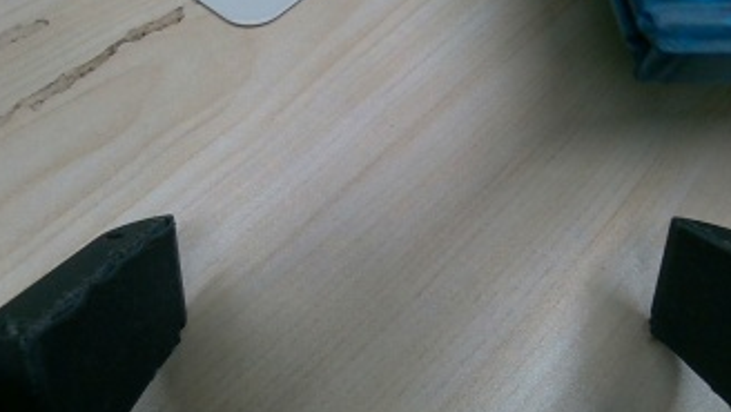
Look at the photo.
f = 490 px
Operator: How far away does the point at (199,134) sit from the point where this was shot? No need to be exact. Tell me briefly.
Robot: The depth is 12 centimetres.
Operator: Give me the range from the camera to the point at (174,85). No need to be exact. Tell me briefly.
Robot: Approximately 12 centimetres.
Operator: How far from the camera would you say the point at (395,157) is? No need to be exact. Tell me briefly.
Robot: It's about 11 centimetres away.
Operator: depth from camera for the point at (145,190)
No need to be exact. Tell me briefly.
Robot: The point at (145,190) sits about 11 centimetres away.
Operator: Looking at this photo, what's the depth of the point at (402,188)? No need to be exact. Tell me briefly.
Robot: It's 11 centimetres away.
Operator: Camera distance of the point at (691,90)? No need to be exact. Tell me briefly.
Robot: It's about 12 centimetres away.
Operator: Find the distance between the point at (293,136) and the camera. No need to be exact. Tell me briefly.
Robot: Maybe 12 centimetres.
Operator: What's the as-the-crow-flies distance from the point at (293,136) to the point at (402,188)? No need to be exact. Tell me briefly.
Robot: Best guess: 3 centimetres.
